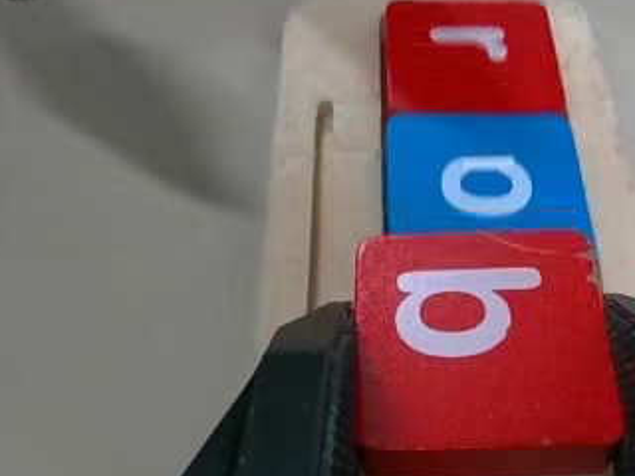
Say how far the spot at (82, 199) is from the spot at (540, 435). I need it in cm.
Roughly 8.6 centimeters
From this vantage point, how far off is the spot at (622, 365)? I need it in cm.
Roughly 8.3 centimeters
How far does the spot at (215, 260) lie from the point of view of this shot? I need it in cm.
Roughly 12.3 centimeters
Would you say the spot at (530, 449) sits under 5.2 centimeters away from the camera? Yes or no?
No
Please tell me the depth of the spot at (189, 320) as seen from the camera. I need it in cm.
Roughly 11.7 centimeters
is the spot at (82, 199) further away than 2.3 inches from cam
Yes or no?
Yes
